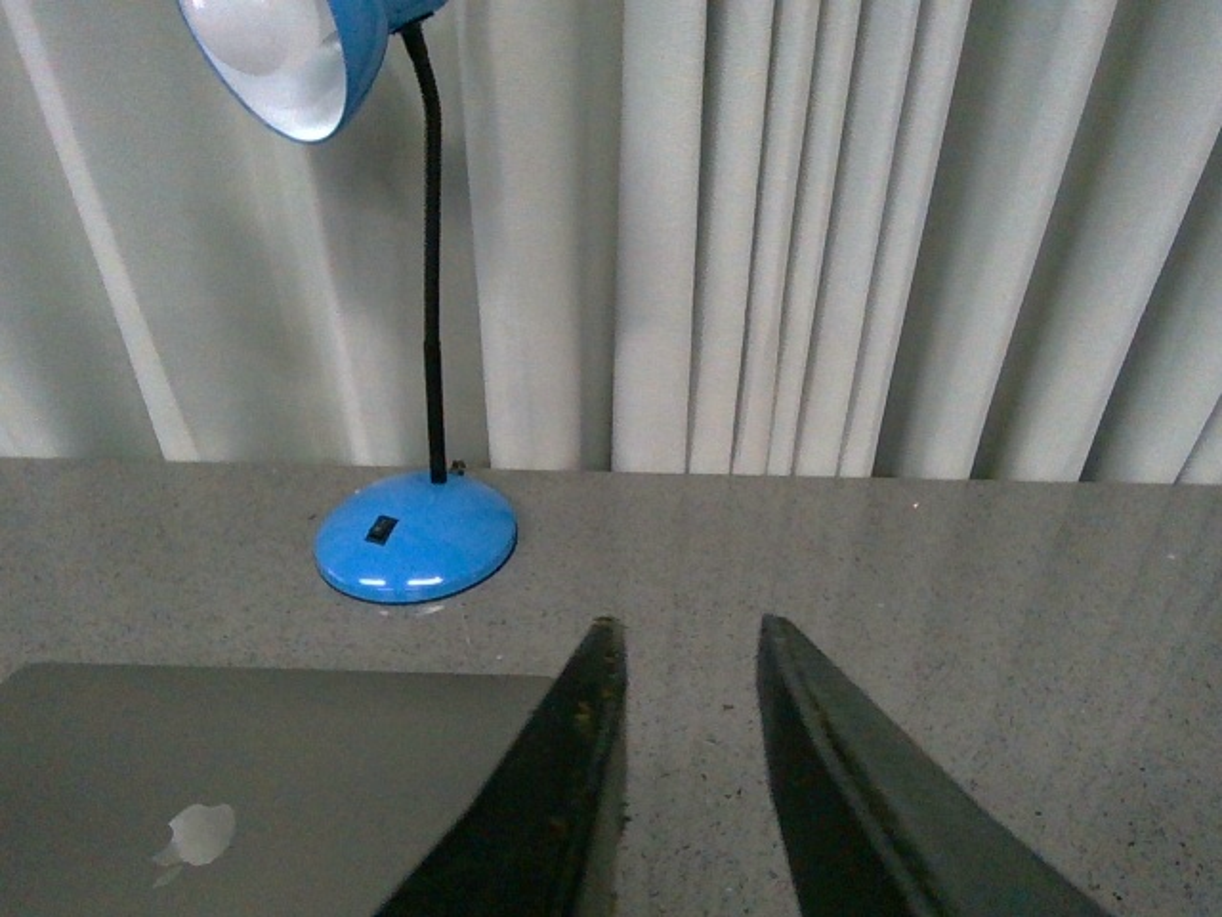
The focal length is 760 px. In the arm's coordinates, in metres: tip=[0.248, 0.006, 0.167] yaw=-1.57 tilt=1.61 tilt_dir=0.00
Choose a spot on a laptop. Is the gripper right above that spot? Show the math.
Laptop: at (167, 791)
Where the gripper would land: below the picture
Offset right in the picture ~ -0.222 m
Offset up in the picture ~ 0.165 m
Picture right, in the arm's axes = (cos(yaw), sin(yaw)) = (cos(-1.57), sin(-1.57)) = (0.001, -1.000)
Picture up, in the arm's axes = (-sin(yaw), cos(yaw)) = (1.000, 0.001)
Move = offset right * picture right + offset up * picture up = -0.222 * (0.001, -1.000) + 0.165 * (1.000, 0.001) = (0.165, 0.222) m
New position = tip + move = (0.248, 0.006) + (0.165, 0.222) = (0.413, 0.228) m
Distance to move = sqrt(0.165**2 + 0.222**2) = 0.277 m
Lined up (within 0.02 m)? 0.277 >= 0.02, so no
